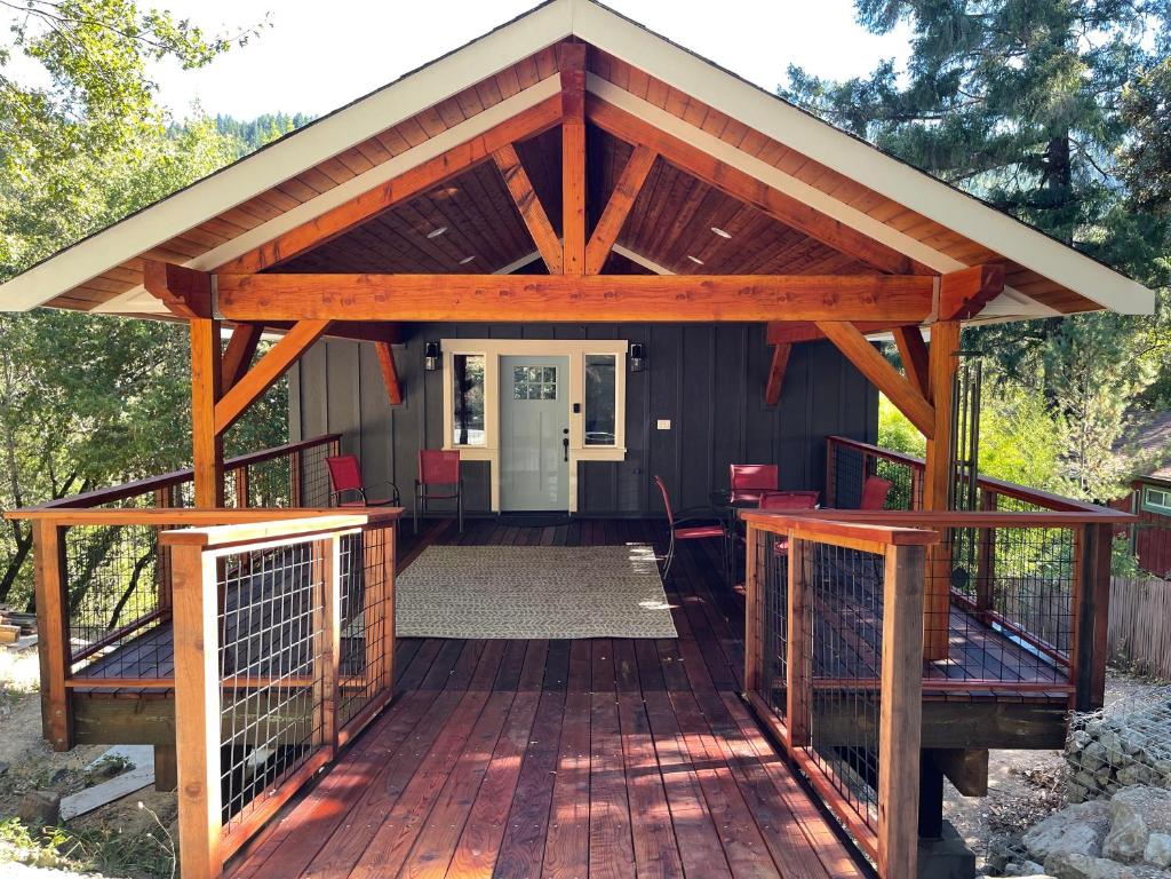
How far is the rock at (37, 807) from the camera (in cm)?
555.1
